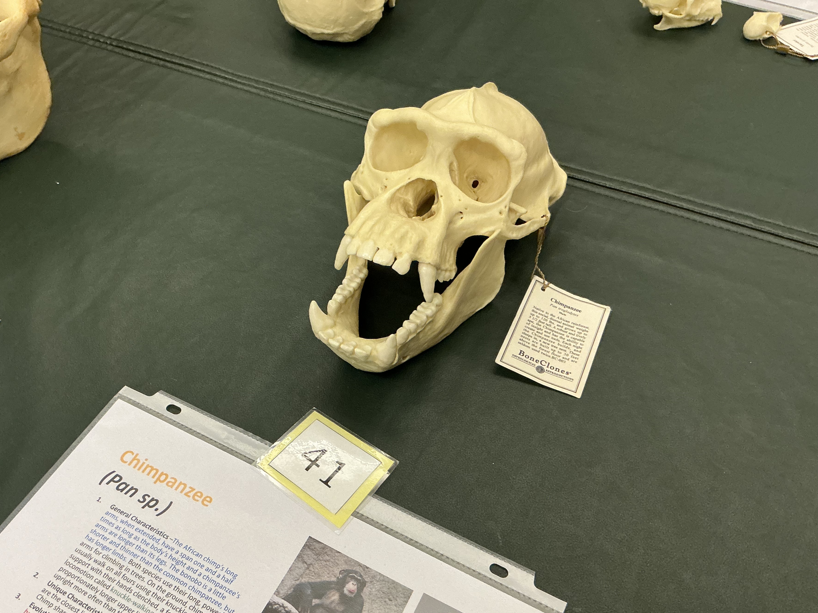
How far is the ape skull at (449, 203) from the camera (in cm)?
47.1
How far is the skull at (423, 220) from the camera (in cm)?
47.1
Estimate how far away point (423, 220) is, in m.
0.411
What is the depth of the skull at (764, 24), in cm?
66.4
